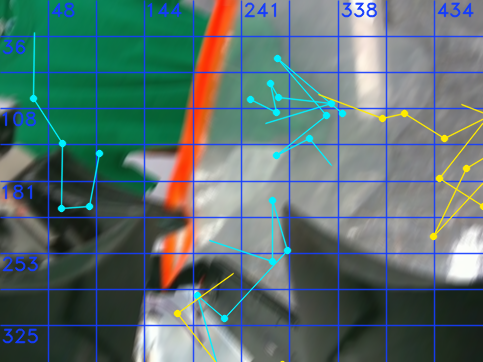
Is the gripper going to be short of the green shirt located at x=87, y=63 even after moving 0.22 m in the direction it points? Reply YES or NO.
YES
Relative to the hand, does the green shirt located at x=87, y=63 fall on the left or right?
left
